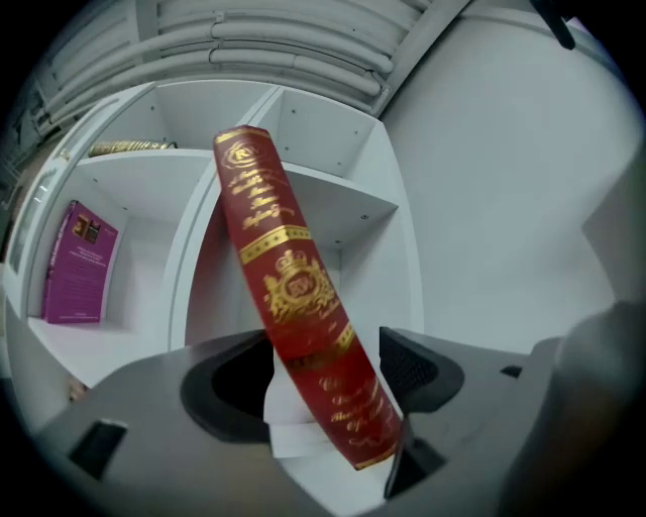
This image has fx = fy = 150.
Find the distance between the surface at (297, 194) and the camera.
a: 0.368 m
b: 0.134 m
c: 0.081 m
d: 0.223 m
d
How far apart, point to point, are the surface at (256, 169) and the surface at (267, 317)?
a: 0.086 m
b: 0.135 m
a
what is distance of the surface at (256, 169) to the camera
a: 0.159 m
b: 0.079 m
b
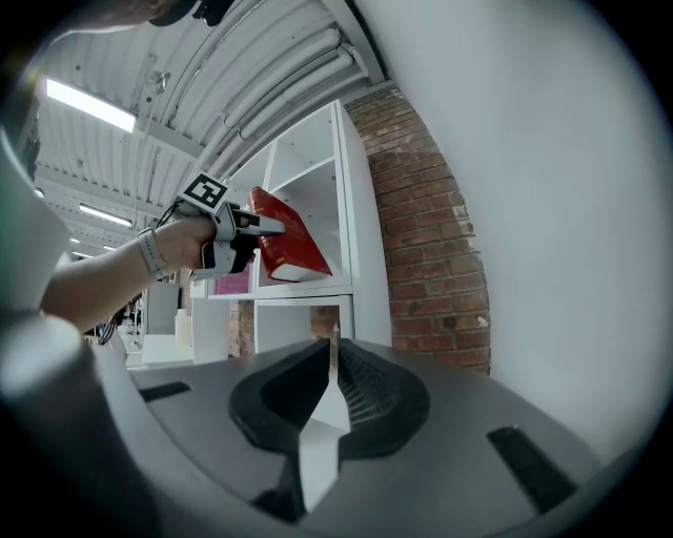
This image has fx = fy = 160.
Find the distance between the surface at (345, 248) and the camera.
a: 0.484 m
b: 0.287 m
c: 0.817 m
b
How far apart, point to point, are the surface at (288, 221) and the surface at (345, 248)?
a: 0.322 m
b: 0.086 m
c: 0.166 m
c
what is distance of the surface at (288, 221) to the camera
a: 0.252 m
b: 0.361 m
b
